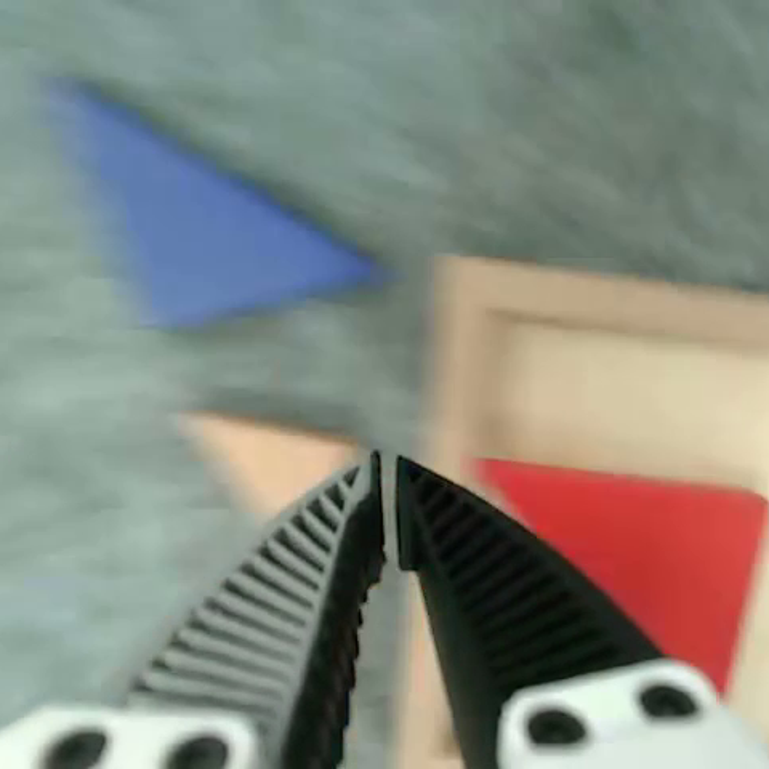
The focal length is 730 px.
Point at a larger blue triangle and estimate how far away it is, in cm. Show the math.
Position in the image: (188, 234)
Endpoints: (144, 304), (227, 171)
Size in pixels = √((227 - 144)² + (304 - 171)²) = 157 px
Real size ≈ 2.9 cm
Distance from the camera = focal length × real size / size in pixels = 730 × 2.9 / 157 = 13.5 cm
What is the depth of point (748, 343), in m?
0.14
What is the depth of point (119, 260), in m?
0.14
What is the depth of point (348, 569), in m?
0.10
